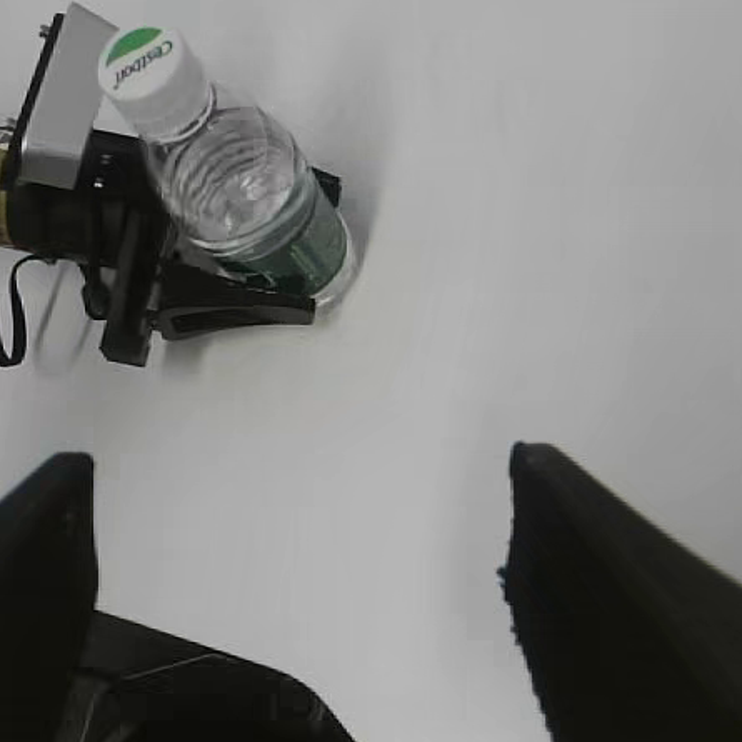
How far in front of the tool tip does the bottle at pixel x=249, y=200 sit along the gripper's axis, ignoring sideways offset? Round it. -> Approx. 21 centimetres.
